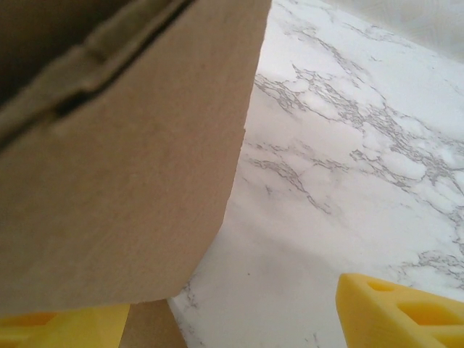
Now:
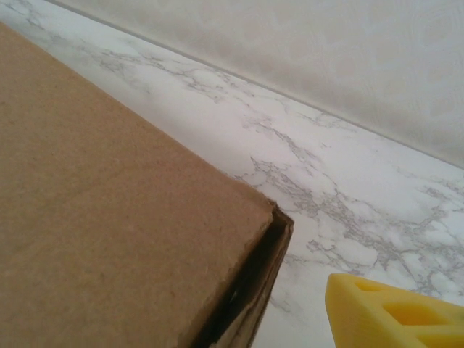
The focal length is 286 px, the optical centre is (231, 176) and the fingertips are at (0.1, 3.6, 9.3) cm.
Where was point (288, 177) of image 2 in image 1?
[332, 87]
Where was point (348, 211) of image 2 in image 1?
[396, 125]
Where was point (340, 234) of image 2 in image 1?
[386, 147]
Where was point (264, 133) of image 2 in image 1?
[307, 41]
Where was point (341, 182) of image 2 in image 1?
[391, 96]
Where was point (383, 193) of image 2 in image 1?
[437, 112]
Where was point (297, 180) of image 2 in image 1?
[342, 90]
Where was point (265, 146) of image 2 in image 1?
[308, 55]
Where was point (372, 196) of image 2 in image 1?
[424, 113]
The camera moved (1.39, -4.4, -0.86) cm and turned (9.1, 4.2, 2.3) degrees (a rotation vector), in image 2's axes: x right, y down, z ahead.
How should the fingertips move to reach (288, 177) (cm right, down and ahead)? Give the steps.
Same point in image 1: (332, 87)
Lens distortion: small
Without the rotation = (332, 87) rotated by (-9.1, -4.2, -2.3) degrees = (303, 133)
Shift in y = 133 - 177 = -44 px
Pixels from centre = 133 - 176 = -43 px
Depth = (focal length * move down - pixels from centre * move ahead) / shift = (286 * (-4.4) - (-43) * (-0.86)) / (-44) = (-1258.4 - 36.98) / (-44) = -1295.38 / (-44) = 29.4 cm
Right of the camera = (x - centre x) * depth / focal length = (288 - 231) * 29.4 / 286 = 5.9 cm
Down from the camera = (y - centre y) * depth / focal length = (177 - 176) * 29.4 / 286 = 0.1 cm
Offset = (right, down, depth) - fingertips = (5.9, 0.1, 29.4) - (0.1, 3.6, 9.3) = (5.8, -3.5, 20.1) cm
Between the fingers? no
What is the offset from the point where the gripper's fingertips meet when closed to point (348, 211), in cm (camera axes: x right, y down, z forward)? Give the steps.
Same point in image 1: (396, 125)
Lens distortion: small
Without the rotation = (396, 125) rotated by (-9.1, -4.2, -2.3) degrees = (366, 166)
Shift in y = 166 - 211 = -45 px
Pixels from centre = 166 - 176 = -10 px
Depth = (focal length * move down - pixels from centre * move ahead) / shift = (286 * (-4.4) - (-10) * (-0.86)) / (-45) = (-1258.4 - 8.6) / (-45) = -1267 / (-45) = 28.2 cm
Right of the camera = (x - centre x) * depth / focal length = (348 - 231) * 28.2 / 286 = 11.5 cm
Down from the camera = (y - centre y) * depth / focal length = (211 - 176) * 28.2 / 286 = 3.5 cm
Offset = (right, down, depth) - fingertips = (11.5, 3.5, 28.2) - (0.1, 3.6, 9.3) = (11.4, -0.1, 18.9) cm
Between the fingers? no
